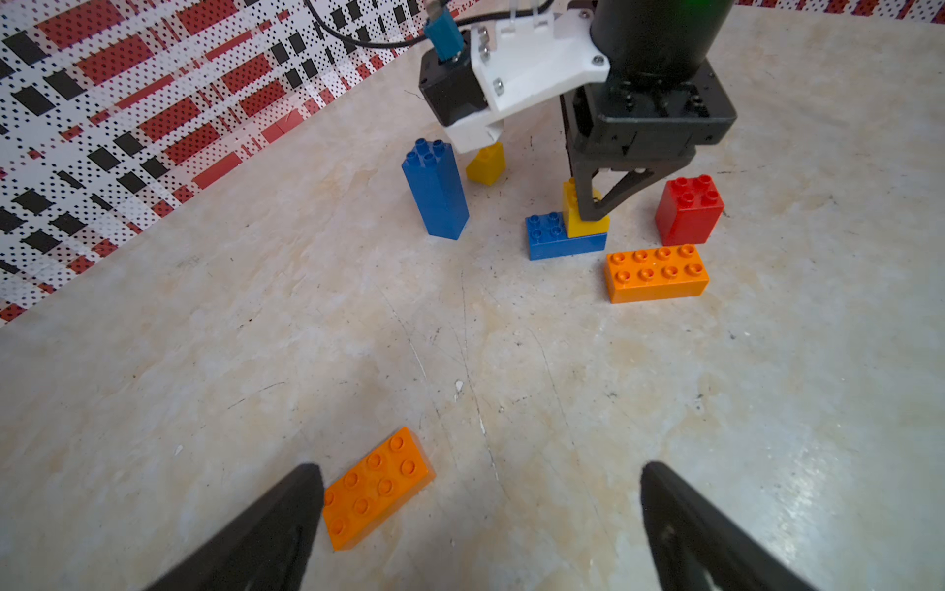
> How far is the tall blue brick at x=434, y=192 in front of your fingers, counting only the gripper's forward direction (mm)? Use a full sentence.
The approach depth from the fingertips to the tall blue brick at x=434, y=192 is about 220mm.
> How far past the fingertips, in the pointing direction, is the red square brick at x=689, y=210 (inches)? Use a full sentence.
Measured along the approach axis, the fingertips are short of the red square brick at x=689, y=210 by 7.1in.
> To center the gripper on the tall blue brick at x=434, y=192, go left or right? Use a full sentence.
For alignment with the tall blue brick at x=434, y=192, the direction of travel is left.
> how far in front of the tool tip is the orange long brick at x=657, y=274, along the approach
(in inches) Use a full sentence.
To be level with the orange long brick at x=657, y=274, the gripper must still advance 6.1in.
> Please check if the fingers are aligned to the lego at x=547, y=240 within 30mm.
No.
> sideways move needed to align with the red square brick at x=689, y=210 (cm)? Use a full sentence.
Lining my fingers up with the red square brick at x=689, y=210 takes a sideways move of 15.5cm to the right.
